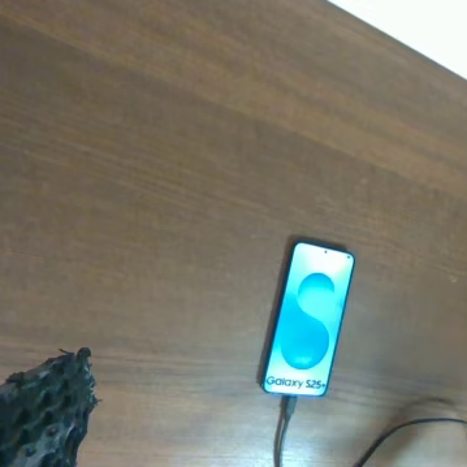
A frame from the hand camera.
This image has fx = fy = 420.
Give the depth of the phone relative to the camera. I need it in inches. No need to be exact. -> 18 inches
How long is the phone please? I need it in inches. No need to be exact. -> 6 inches
